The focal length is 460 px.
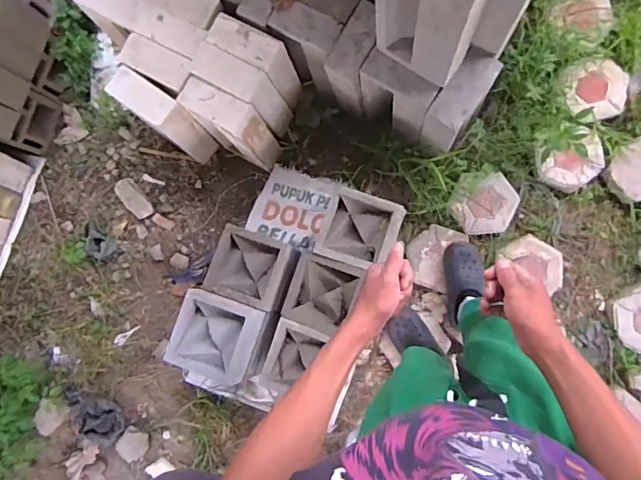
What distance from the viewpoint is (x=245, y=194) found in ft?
5.326

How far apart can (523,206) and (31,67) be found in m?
1.645

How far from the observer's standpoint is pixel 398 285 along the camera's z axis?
0.595 meters

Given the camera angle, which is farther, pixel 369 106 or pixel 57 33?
pixel 57 33

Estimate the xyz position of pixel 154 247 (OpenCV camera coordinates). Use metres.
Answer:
(-0.588, 0.024, 1.638)

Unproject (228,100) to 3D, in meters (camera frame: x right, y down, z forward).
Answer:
(-0.249, -0.378, 1.241)

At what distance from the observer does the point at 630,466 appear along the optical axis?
0.430 metres

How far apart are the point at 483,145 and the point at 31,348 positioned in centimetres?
164.5

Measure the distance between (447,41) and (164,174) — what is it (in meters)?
1.116

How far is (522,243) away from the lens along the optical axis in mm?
1415

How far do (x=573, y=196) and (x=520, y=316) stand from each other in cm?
104.1

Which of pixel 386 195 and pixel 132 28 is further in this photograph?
pixel 386 195

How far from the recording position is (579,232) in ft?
4.724

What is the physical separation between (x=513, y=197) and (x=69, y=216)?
150.1 cm

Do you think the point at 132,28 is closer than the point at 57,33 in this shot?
Yes

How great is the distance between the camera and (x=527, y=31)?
1296 mm

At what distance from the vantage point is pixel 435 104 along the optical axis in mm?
1170

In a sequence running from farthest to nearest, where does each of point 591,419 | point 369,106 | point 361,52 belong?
point 369,106 > point 361,52 > point 591,419

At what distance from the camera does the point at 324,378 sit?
0.541 meters

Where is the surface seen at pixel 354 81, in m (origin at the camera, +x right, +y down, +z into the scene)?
(0.091, -0.430, 1.236)

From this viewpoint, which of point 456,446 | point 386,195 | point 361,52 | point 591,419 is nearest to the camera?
point 456,446

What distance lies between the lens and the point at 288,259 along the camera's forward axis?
4.244 ft

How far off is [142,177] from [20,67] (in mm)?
486
